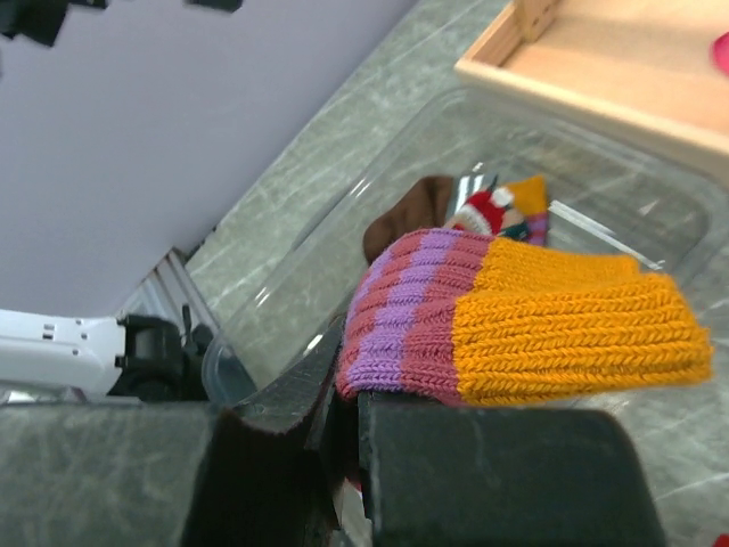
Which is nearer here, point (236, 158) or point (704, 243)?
point (704, 243)

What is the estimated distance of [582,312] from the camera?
0.269 feet

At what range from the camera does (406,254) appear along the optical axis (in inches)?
4.40

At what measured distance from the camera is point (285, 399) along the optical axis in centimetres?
8.0

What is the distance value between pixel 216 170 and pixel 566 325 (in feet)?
2.42

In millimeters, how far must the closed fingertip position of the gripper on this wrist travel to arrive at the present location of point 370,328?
54

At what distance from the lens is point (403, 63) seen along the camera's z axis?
0.68 meters

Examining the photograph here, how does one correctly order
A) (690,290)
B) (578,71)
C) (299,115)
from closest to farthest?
1. (690,290)
2. (578,71)
3. (299,115)

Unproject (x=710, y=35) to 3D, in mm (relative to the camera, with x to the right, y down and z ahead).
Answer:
(344, -240, 452)

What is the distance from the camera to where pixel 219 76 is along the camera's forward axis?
66.1cm

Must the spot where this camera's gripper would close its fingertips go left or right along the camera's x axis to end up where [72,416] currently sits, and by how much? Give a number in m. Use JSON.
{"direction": "left", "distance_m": 0.017}

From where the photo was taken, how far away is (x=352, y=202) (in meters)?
0.59

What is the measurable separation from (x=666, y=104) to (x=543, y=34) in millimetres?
194

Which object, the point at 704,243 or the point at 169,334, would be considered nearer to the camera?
the point at 704,243

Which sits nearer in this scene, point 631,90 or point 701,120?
point 701,120

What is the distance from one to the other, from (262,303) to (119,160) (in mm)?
303

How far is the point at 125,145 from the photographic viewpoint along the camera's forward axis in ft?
2.09

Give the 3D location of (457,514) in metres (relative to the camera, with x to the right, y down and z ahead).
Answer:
(0.006, 0.016, 0.029)

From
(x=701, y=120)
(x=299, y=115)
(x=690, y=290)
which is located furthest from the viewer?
(x=299, y=115)

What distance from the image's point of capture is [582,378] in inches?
3.14

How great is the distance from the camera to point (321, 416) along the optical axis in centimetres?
7.4

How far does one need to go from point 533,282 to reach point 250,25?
27.29 inches

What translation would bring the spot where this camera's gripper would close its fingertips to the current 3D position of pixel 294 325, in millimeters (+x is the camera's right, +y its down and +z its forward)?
(-94, 49, 415)

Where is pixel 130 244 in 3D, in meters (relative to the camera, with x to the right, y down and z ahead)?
(-0.392, -0.044, 0.718)

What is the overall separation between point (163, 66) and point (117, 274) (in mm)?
338

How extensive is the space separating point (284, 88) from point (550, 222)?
1.620 ft

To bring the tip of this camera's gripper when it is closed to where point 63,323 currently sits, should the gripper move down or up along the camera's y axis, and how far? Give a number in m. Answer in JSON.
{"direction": "down", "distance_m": 0.031}
